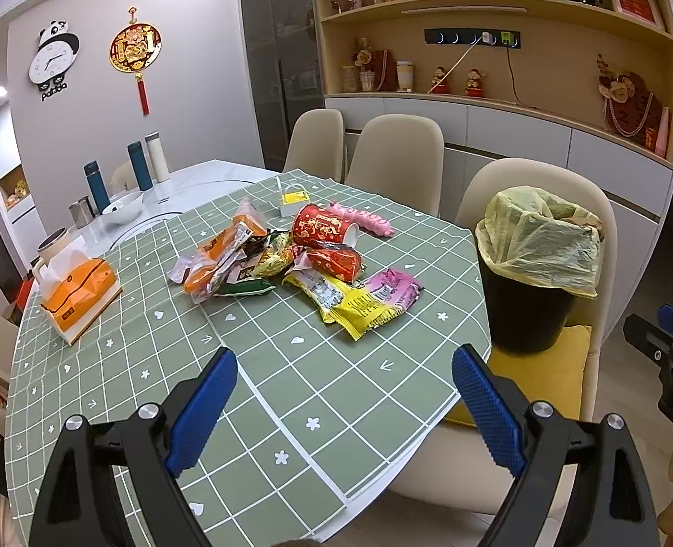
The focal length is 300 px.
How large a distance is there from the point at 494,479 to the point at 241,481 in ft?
1.606

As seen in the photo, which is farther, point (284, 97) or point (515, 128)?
point (284, 97)

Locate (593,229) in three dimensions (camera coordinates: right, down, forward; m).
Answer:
(0.400, -0.069, 0.325)

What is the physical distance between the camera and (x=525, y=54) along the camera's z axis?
79.8 centimetres

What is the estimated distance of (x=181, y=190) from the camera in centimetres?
91.3

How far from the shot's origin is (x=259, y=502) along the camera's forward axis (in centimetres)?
19.0

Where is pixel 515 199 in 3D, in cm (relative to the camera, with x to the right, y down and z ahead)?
(33.2, -13.7, 46.1)

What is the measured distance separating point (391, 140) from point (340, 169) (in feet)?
1.268

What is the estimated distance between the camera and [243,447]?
23.5 cm

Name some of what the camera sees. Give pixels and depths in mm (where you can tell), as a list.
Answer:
- green checked tablecloth [299, 389]: 287 mm
- small yellow-and-white box [292, 200]: 607 mm
- white bowl [123, 206]
- tipped red paper cup [323, 226]: 430 mm
- orange tissue box [80, 293]
- pink toy [363, 217]

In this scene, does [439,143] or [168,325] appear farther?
[439,143]

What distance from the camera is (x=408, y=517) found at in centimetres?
64.7

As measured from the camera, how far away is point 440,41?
103.4 centimetres

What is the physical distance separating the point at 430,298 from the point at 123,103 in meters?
2.167

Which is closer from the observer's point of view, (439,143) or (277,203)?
(277,203)

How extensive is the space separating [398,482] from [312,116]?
1636 millimetres

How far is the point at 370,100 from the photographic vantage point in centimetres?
124.4

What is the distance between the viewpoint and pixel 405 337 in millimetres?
330
